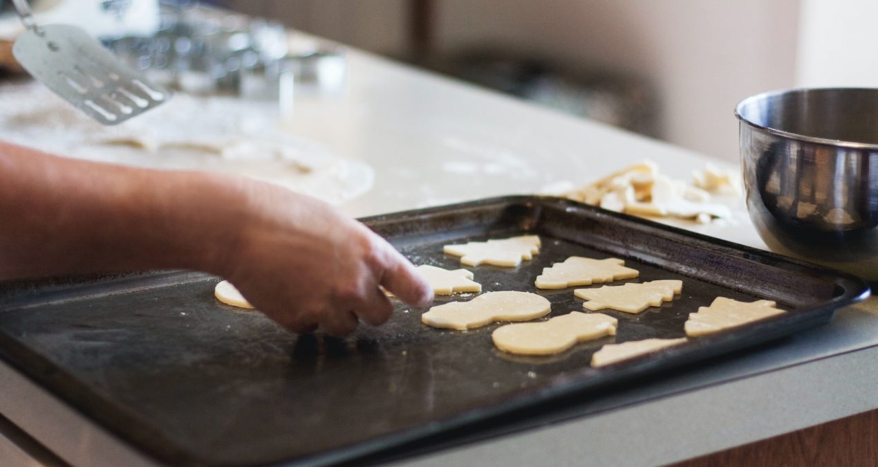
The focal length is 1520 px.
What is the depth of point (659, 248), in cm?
118.7
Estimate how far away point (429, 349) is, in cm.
99.2
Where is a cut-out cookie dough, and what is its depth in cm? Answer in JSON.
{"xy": [487, 310], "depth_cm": 105.6}
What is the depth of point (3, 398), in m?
0.972
